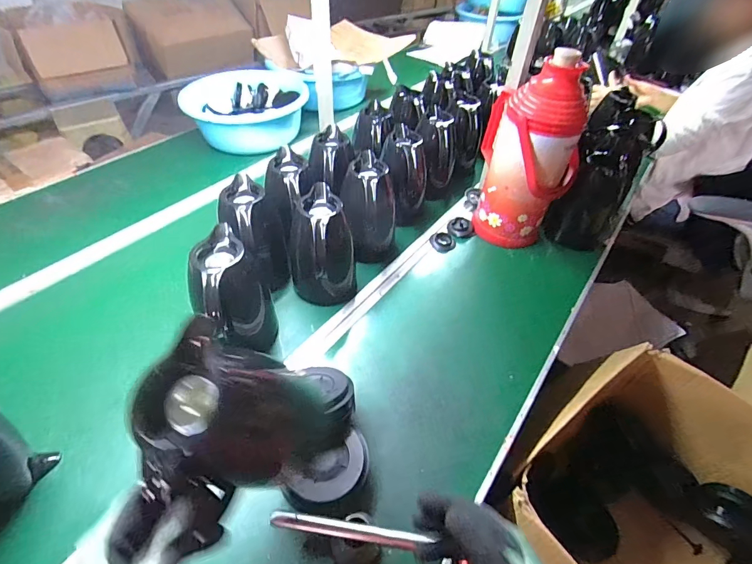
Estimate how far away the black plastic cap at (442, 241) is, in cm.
93.6
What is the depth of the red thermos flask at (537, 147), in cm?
84.6
